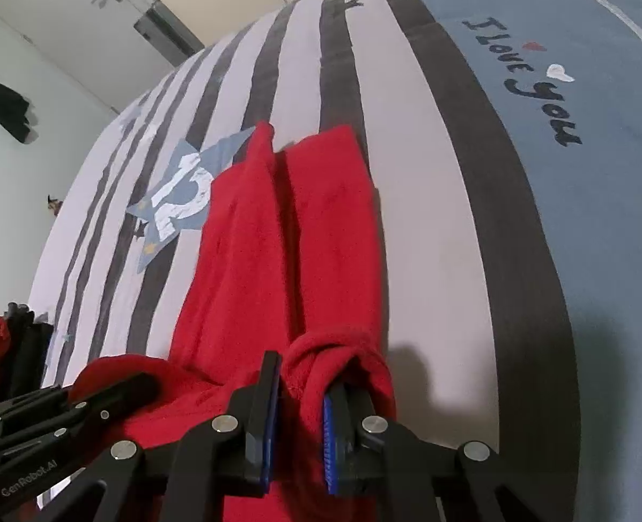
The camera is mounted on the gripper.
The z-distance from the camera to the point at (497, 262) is 16 cm.
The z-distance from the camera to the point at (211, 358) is 20 cm.
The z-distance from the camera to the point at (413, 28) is 28 cm.
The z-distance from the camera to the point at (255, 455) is 7 cm.
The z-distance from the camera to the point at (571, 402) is 11 cm.
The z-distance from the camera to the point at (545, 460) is 10 cm.
